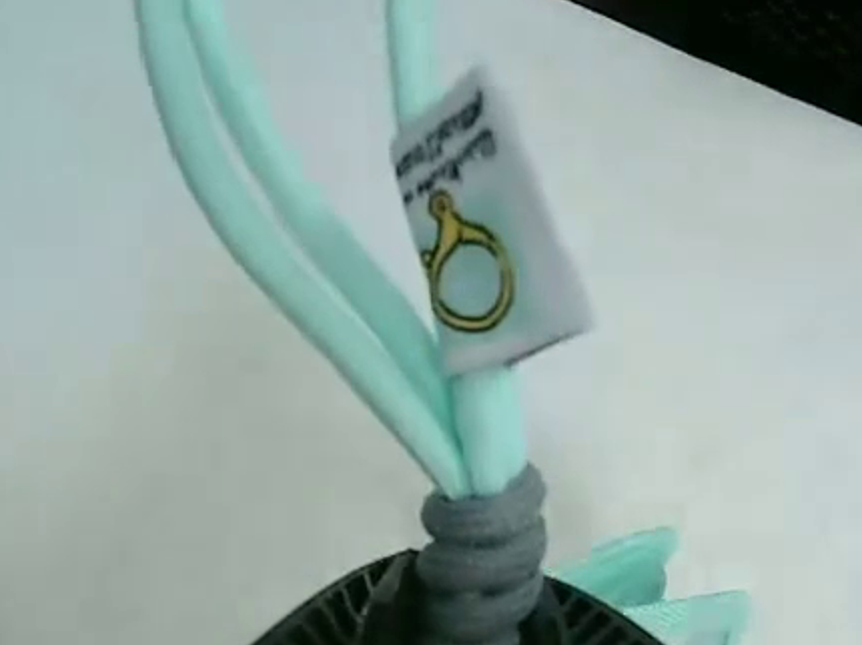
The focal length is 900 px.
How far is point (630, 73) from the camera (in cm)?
39.2
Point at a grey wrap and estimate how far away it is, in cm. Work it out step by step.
Pixel: (466, 599)
Edge pixels: (418, 597), (526, 616)
Apparent size = sqrt((526 - 418)^2 + (616 - 597)^2) = 110 px
Actual size ≈ 1.5 cm
Distance from the camera = focal length * actual size / apparent size = 900 * 1.5 / 110 = 12.3 cm
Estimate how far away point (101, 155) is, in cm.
37.5
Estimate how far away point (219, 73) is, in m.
0.119
